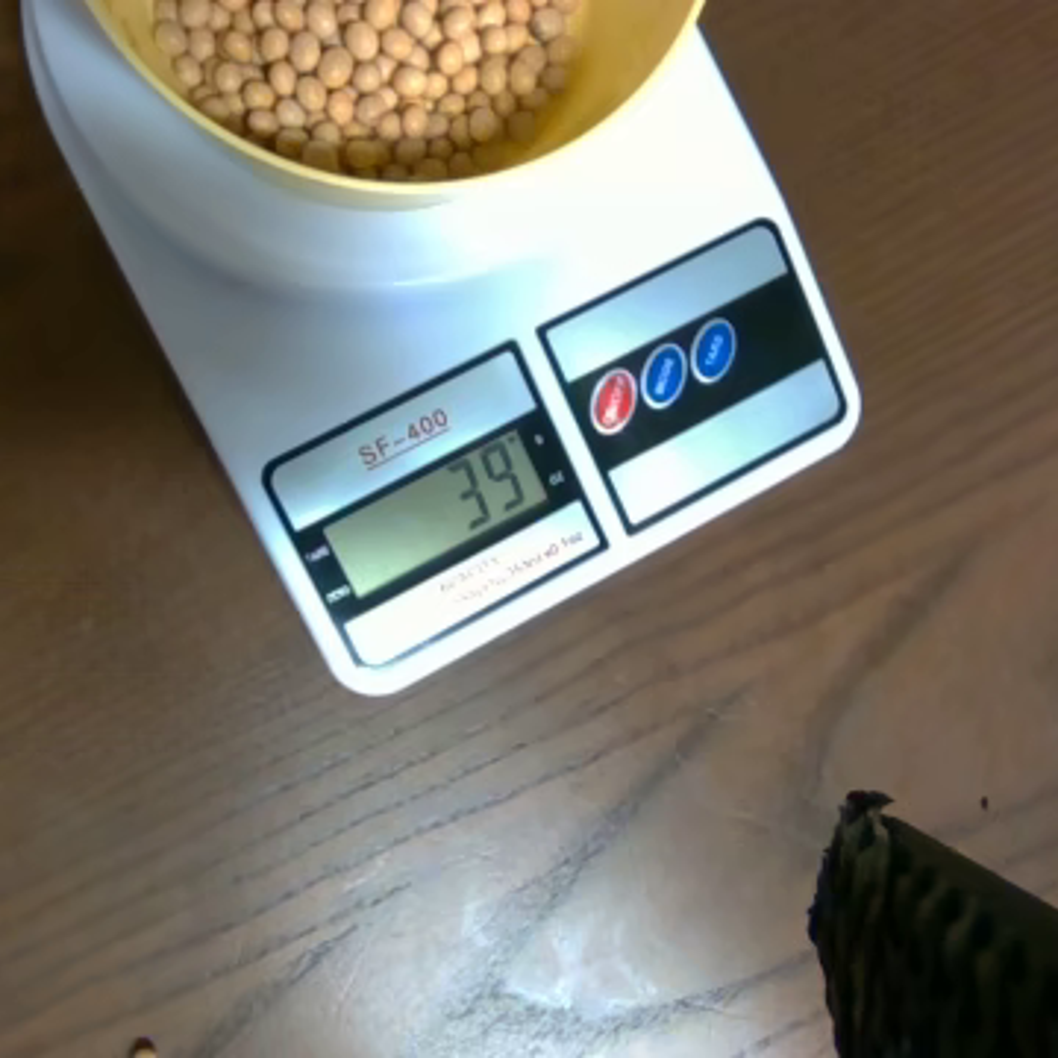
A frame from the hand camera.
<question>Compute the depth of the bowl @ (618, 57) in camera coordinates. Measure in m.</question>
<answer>I'd say 0.182 meters.</answer>
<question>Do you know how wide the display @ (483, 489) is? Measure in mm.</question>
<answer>It's about 19 millimeters across.</answer>
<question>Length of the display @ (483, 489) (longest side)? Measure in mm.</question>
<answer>52 millimeters.</answer>
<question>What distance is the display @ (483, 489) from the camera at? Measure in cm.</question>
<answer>It's about 22.7 centimeters away.</answer>
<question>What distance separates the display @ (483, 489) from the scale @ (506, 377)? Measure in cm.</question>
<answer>Roughly 2.7 centimeters.</answer>
